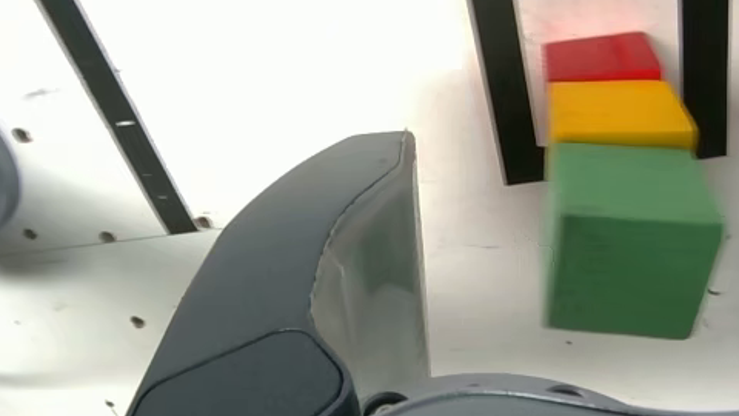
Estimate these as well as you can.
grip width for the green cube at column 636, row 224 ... 39 mm.
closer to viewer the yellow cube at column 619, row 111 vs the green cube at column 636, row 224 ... The green cube.
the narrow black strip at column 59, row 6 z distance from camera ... 270 mm.
